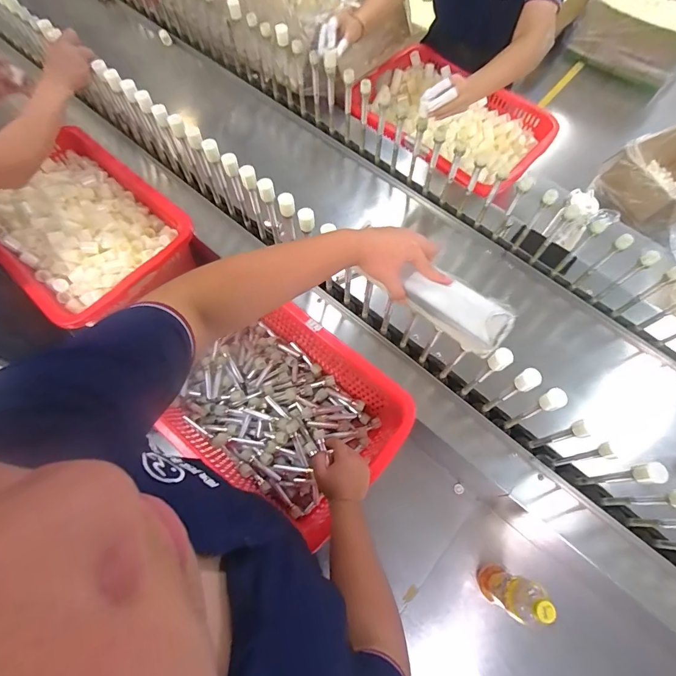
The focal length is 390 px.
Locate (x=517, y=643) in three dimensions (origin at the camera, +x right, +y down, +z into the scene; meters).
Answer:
(0.347, 0.589, 0.740)

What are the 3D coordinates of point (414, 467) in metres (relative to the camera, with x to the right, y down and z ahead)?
(0.171, 0.289, 0.859)

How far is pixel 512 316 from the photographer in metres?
0.535

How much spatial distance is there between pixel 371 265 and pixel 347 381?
35.5 cm

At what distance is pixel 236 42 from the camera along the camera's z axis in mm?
980

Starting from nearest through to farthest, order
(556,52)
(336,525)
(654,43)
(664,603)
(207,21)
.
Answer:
1. (336,525)
2. (664,603)
3. (207,21)
4. (654,43)
5. (556,52)

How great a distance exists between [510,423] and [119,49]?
4.871 feet

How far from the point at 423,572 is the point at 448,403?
1.091ft

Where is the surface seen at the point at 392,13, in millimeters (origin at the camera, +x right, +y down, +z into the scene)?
(135, -803, 960)

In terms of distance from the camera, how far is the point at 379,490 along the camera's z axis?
856 mm

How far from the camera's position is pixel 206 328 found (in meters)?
0.486

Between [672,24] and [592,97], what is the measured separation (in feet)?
1.333

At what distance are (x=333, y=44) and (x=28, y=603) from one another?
995mm

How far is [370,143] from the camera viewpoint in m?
0.938

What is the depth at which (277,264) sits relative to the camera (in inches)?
19.54

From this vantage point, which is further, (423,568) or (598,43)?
(598,43)

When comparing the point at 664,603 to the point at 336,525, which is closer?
the point at 336,525

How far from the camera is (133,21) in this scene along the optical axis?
1.143 metres

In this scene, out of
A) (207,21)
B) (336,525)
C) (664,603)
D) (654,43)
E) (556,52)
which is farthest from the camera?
(556,52)

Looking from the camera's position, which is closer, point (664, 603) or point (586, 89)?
point (664, 603)

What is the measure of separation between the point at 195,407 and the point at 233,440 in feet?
0.375

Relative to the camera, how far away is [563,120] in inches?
89.74

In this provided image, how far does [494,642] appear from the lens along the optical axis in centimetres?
75.3
